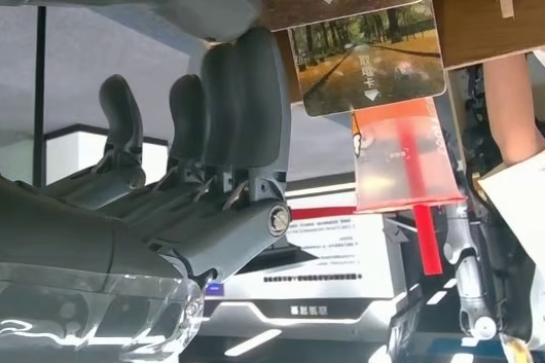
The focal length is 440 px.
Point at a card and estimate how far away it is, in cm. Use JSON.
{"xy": [367, 57], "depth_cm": 16.6}
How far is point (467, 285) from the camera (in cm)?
169.2
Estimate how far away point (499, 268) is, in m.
1.726
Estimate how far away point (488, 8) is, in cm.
15.2
